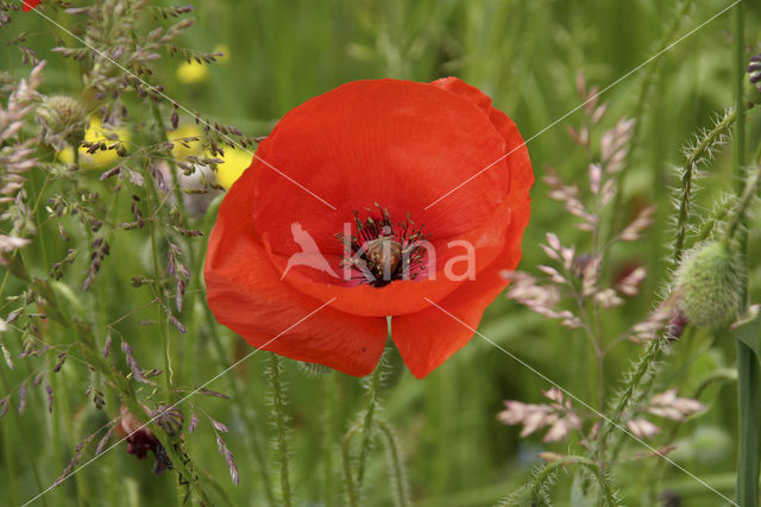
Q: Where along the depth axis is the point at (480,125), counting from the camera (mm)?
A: 279 millimeters.
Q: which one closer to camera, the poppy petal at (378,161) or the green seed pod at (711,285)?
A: The green seed pod, it seems.
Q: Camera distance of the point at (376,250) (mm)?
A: 293 millimeters, roughly.
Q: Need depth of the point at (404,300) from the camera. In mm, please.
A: The camera is 259 millimeters from the point at (404,300).
